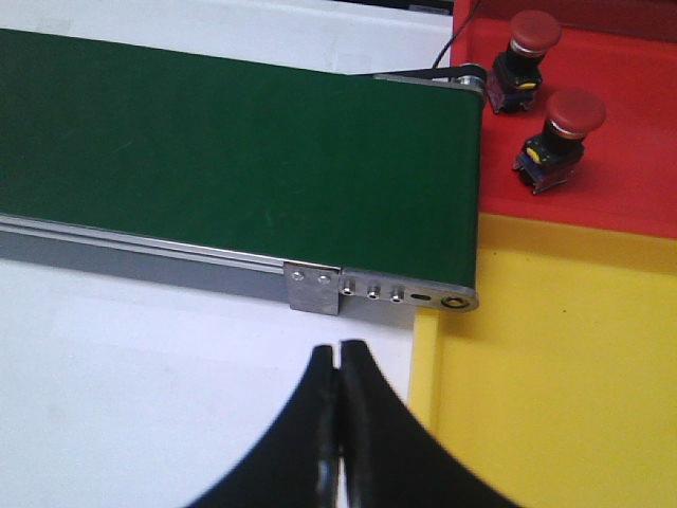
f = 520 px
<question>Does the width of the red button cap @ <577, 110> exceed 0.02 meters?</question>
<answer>Yes.</answer>
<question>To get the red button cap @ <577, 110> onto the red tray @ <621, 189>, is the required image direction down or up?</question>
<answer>Down.</answer>
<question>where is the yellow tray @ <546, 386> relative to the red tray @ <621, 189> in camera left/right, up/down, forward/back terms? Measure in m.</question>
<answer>0.088 meters left, then 0.133 meters down, then 0.074 meters back.</answer>
